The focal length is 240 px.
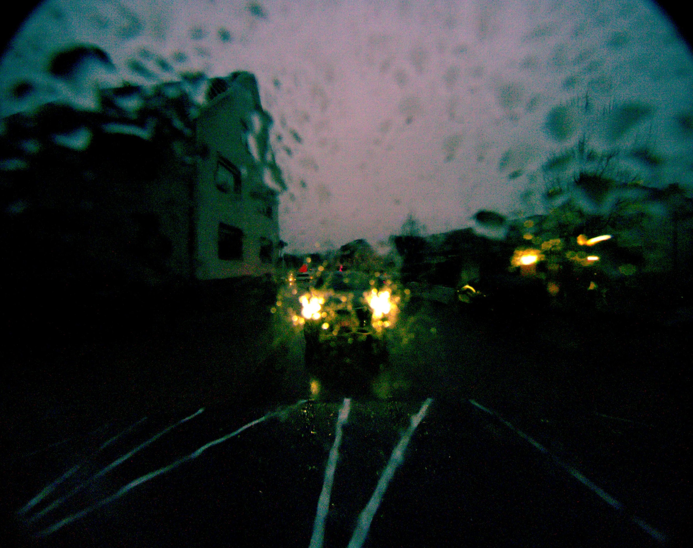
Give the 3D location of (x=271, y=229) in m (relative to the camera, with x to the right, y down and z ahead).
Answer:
(-4.75, -2.91, 15.13)

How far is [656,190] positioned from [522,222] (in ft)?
71.5

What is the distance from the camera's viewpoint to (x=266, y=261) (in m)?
14.7

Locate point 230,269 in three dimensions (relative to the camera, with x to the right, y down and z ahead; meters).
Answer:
(-5.00, -0.29, 10.35)

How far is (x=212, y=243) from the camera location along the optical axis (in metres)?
9.15

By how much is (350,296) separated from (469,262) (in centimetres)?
1560

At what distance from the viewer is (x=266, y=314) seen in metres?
10.0

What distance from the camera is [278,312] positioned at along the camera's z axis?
10.7m

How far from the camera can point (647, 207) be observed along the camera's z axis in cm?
1889

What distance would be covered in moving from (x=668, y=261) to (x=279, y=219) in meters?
28.5

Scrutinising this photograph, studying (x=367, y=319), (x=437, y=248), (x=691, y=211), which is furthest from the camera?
(x=437, y=248)

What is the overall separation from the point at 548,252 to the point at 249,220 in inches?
655

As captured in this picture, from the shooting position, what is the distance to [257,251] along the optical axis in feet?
43.0

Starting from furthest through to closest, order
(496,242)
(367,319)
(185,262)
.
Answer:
(496,242), (185,262), (367,319)

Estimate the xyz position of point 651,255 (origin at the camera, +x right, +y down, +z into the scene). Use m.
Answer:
(23.41, -1.66, 18.76)

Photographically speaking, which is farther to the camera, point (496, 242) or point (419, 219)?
point (496, 242)

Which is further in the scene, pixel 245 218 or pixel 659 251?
pixel 659 251

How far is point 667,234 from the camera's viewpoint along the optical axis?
18.0m

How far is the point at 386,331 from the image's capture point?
5153mm

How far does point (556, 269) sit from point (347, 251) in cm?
6197

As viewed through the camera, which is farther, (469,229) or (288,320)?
(469,229)

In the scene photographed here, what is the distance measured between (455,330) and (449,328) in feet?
0.68

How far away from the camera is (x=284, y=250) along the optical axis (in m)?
15.8
